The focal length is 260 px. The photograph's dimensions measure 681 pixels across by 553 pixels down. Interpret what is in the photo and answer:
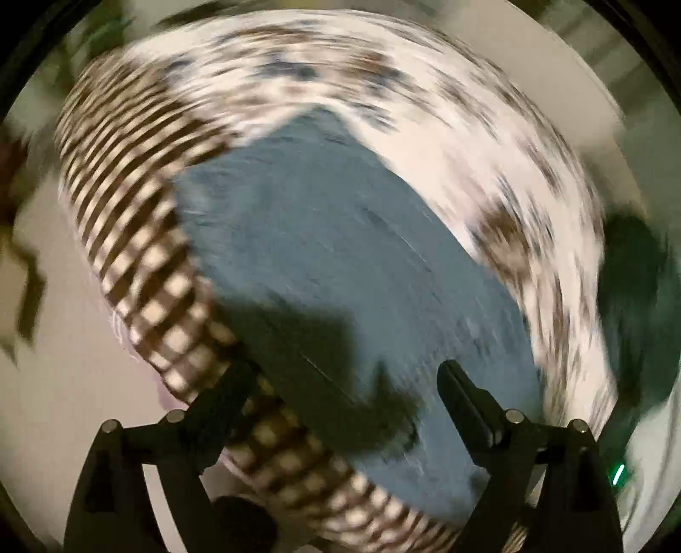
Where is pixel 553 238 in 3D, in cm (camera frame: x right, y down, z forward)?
(46.2, -11.3, 42.5)

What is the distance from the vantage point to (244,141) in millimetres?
209

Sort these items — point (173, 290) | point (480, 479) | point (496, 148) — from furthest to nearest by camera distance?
point (496, 148), point (480, 479), point (173, 290)

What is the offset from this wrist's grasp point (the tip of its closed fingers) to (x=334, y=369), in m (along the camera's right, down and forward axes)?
(-0.007, 0.027, 0.061)

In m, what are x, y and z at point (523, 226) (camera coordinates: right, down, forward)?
(0.315, -0.111, 0.366)

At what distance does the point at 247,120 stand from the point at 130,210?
0.498 feet

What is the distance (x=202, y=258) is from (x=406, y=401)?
20.4cm

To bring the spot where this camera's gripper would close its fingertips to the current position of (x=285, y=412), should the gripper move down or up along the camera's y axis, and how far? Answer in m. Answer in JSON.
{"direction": "down", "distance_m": 0.059}

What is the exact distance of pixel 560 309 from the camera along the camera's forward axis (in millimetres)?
363

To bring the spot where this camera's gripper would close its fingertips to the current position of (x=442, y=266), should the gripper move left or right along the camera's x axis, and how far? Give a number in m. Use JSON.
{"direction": "right", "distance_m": 0.099}

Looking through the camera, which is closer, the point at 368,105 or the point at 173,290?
the point at 173,290

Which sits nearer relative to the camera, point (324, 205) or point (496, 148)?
point (324, 205)

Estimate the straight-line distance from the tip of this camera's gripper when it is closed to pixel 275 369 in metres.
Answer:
0.074

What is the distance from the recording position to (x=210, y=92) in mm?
215

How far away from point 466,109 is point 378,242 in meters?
0.478

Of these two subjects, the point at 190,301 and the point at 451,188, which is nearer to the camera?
the point at 190,301

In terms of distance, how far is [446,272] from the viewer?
0.250 metres

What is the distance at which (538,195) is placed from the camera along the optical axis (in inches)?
17.67

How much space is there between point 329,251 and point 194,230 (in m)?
0.113

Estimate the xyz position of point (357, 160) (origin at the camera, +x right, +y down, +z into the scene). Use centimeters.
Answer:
(1.3, -13.2, 24.1)

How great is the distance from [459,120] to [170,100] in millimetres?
487

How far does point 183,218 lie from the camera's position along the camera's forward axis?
17.7 centimetres

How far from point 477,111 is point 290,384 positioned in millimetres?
672

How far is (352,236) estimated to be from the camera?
0.716 feet

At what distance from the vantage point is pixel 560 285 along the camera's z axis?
1.262 ft

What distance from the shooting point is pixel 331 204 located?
0.715 ft

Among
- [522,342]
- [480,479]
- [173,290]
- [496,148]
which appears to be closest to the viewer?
[173,290]
